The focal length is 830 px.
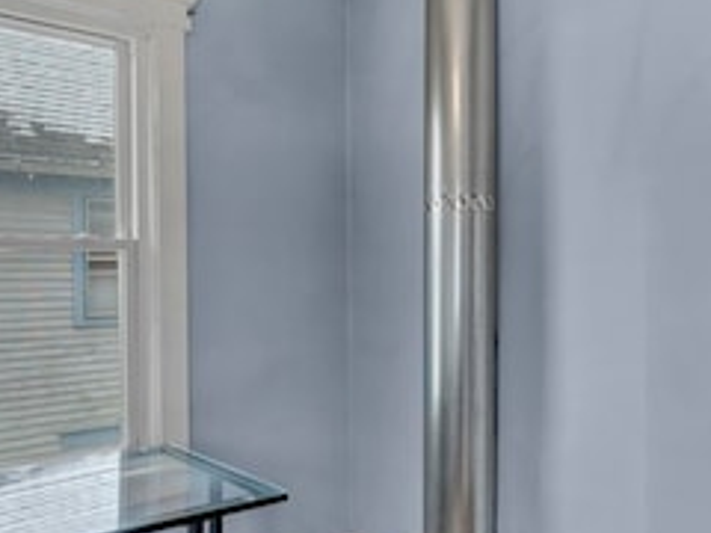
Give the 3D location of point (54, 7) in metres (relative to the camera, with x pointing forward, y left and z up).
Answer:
(2.60, 0.95, 0.82)

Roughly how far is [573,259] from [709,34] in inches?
31.5

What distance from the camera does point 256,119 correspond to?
10.4 feet

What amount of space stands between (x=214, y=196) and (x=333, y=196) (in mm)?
581

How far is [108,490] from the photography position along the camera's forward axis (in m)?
2.20

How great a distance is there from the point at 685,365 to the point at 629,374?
23 cm

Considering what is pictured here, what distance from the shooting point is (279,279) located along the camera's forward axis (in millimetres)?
3249

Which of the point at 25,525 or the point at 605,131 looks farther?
the point at 605,131

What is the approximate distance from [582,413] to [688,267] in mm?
621

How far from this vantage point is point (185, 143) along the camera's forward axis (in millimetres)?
2928

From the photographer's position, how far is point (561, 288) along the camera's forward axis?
109 inches

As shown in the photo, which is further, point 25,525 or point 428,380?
point 428,380

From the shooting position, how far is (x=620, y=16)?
257 cm

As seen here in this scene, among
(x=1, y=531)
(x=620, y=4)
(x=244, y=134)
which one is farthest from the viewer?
(x=244, y=134)

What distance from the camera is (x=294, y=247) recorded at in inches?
130

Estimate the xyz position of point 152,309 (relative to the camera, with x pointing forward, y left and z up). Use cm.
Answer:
(286, 70, -15)

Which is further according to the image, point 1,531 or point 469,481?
point 469,481

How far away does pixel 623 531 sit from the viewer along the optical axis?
2.60m

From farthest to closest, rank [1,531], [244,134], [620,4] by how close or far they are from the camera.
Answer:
[244,134]
[620,4]
[1,531]

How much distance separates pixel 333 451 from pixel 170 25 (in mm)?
1790

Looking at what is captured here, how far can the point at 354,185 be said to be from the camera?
3.47m

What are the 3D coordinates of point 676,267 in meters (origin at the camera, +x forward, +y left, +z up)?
(2.39, -0.93, 0.00)

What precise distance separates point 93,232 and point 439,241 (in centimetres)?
117
